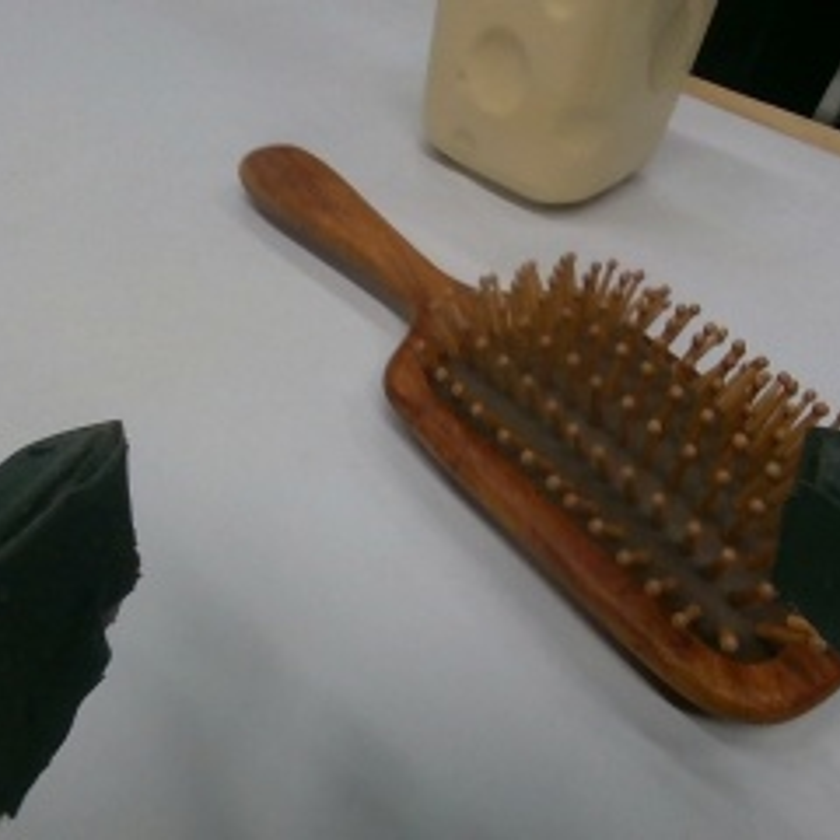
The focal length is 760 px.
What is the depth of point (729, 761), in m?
0.153
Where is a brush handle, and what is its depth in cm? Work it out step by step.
Location: (302, 194)
Endpoints: (325, 254), (367, 203)
Span in the image = √((367 - 325)² + (254 - 203)²) = 66 px
Actual span ≈ 2.3 cm
Distance = focal length · actual span / span in the image = 760 · 2.3 / 66 = 26.5 cm
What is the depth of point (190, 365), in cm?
21.6
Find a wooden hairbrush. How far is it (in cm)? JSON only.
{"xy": [617, 439], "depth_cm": 17.7}
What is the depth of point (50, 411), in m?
0.198
